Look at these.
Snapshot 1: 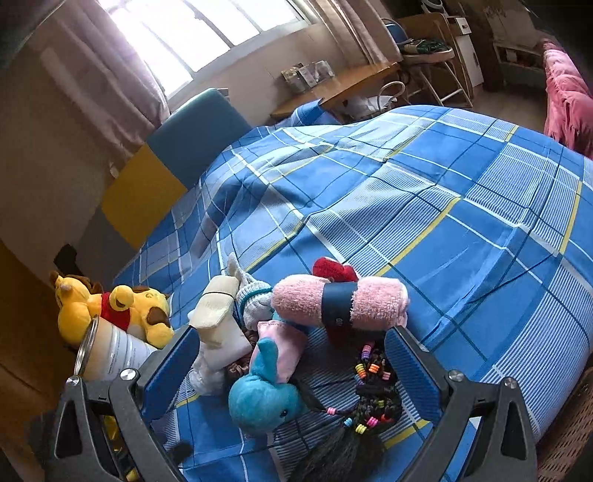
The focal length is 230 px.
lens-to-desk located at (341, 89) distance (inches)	27.1
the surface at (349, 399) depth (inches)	6.7
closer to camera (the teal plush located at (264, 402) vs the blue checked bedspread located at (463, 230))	teal plush
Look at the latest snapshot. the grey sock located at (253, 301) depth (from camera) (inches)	10.2
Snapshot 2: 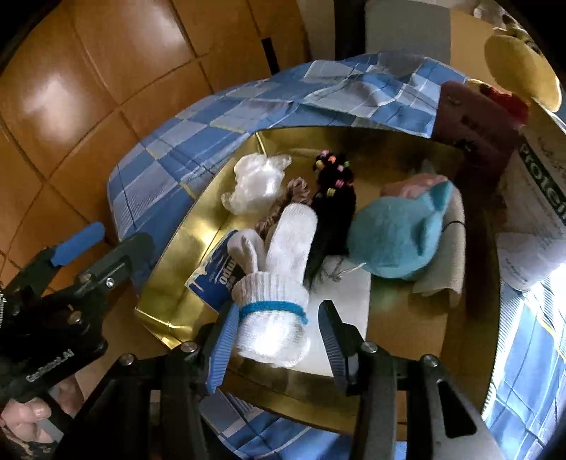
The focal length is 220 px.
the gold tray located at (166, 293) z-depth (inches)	7.4
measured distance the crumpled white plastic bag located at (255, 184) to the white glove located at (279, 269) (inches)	4.5
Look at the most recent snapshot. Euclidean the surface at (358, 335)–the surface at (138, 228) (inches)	13.8
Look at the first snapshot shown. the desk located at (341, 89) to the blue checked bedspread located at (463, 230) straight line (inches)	31.3
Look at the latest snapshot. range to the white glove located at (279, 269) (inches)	5.8
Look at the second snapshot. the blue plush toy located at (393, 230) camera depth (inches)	4.7
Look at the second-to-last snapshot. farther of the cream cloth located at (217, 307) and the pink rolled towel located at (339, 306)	cream cloth
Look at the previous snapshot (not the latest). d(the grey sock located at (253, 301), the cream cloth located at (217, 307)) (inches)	1.7
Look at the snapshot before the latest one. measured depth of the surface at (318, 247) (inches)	12.2
